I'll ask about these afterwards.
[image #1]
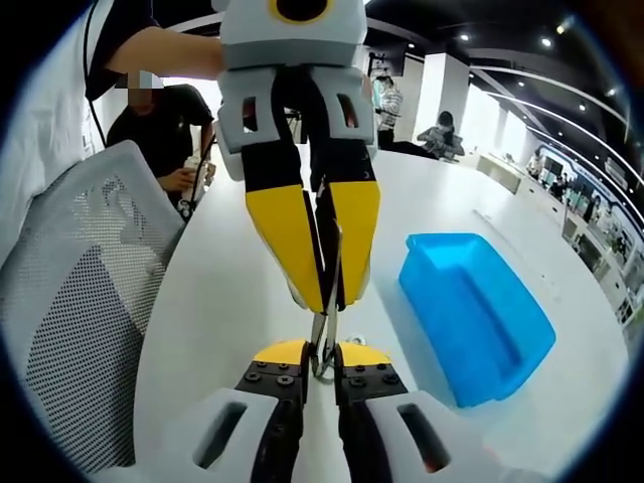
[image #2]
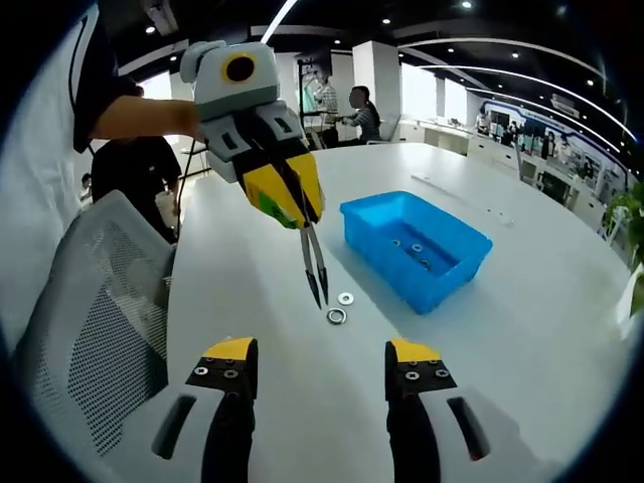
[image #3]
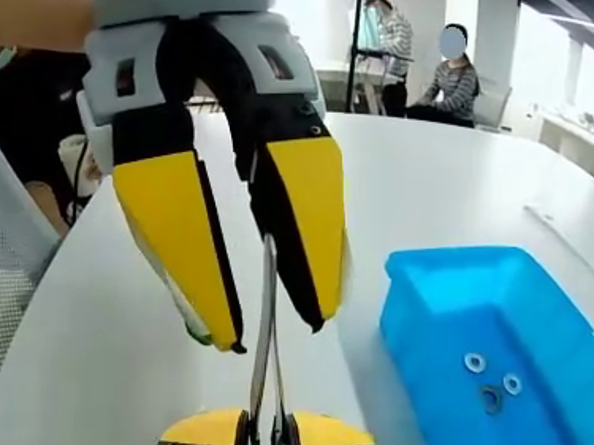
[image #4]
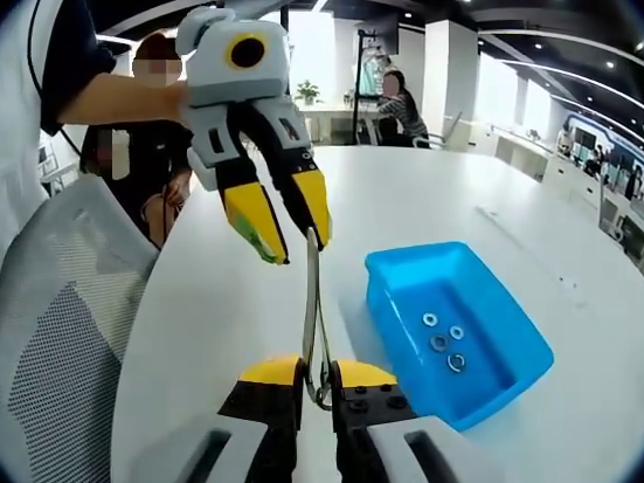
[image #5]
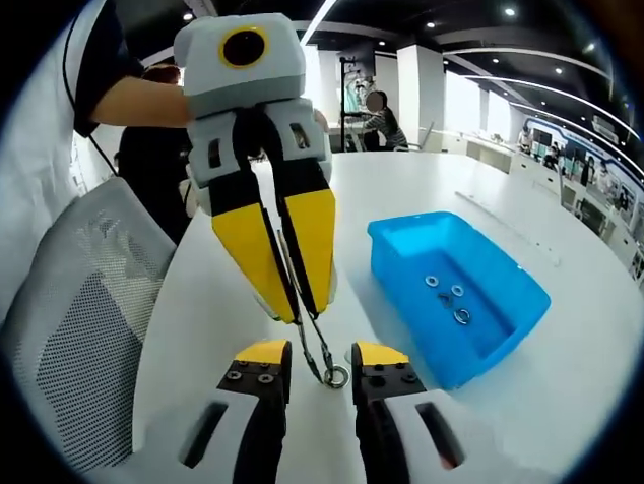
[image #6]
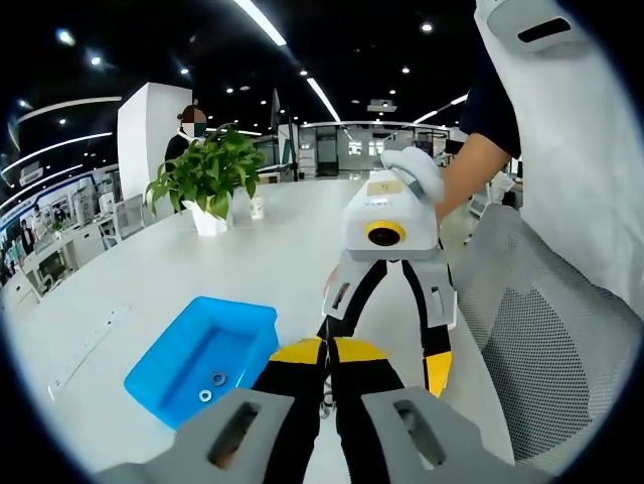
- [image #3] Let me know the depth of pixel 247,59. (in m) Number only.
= 0.108
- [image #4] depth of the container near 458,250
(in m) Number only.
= 0.242
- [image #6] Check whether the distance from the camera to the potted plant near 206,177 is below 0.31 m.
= no
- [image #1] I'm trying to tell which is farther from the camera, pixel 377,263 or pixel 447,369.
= pixel 377,263
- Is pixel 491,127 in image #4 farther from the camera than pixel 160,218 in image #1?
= yes
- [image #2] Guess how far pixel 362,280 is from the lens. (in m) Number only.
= 0.235
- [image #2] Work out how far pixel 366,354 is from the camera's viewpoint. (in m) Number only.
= 0.162
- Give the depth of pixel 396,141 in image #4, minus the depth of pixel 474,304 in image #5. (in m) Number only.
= 1.997
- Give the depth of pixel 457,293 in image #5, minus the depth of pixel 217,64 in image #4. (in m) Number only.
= 0.059
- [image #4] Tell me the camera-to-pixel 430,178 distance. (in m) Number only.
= 0.561
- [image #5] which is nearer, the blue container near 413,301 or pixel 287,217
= pixel 287,217
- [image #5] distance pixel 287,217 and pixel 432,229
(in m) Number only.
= 0.208
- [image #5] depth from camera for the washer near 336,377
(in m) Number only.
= 0.133
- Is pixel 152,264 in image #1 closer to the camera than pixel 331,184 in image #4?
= yes
